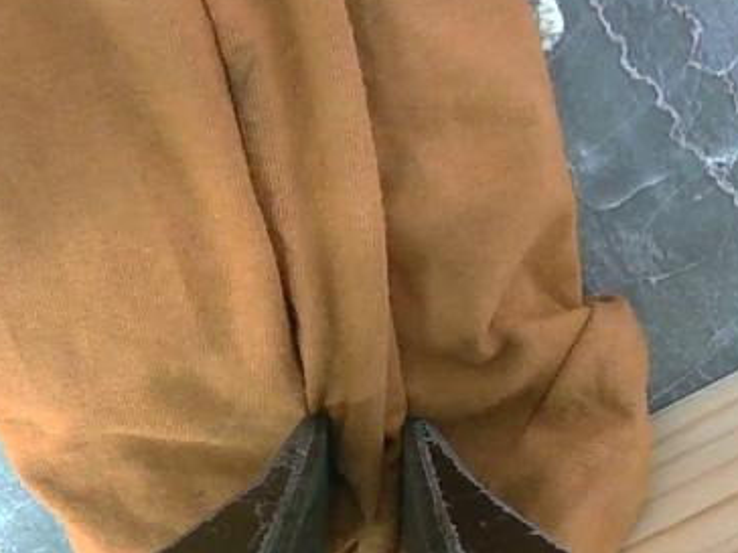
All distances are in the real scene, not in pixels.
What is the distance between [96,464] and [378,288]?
0.196ft

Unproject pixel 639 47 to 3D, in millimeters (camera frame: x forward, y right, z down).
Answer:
(126, 42, -36)

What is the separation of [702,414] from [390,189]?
7.6 centimetres

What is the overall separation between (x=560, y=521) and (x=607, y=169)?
0.062 metres

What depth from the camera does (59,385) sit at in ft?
0.423

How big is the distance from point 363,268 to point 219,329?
0.085ft

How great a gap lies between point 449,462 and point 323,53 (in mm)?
62

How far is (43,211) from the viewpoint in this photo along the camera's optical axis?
0.405ft

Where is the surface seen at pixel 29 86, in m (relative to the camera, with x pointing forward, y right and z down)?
(0.118, -0.050, -0.028)

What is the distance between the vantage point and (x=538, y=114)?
0.125m

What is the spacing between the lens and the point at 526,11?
12.0 centimetres

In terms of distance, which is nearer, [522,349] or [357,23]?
[357,23]

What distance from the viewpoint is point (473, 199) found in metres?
0.128

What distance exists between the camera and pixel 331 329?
131 mm

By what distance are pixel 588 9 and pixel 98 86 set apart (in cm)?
7.5

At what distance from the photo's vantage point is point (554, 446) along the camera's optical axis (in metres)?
0.144

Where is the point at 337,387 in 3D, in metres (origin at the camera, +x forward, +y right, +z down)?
(0.134, -0.005, 0.019)

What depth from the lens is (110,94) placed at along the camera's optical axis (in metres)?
0.119

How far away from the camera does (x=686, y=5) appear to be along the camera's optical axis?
0.406 feet
